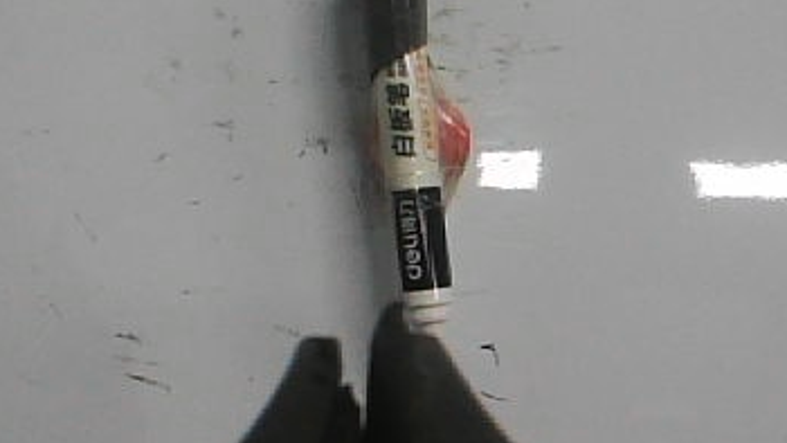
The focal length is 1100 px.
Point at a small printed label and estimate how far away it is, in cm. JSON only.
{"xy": [421, 234], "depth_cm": 30.1}
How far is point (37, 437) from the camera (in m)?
0.321
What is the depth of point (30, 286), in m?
0.326
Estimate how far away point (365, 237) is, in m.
0.325
